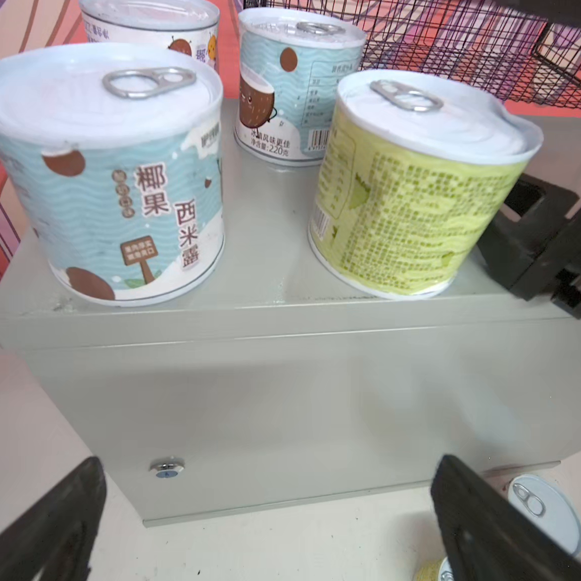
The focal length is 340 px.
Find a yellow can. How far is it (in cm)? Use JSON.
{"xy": [428, 149], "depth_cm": 10.5}
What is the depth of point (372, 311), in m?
0.154
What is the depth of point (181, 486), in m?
0.296
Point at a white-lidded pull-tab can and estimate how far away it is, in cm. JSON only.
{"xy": [100, 118], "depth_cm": 9.9}
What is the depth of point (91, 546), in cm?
8.9
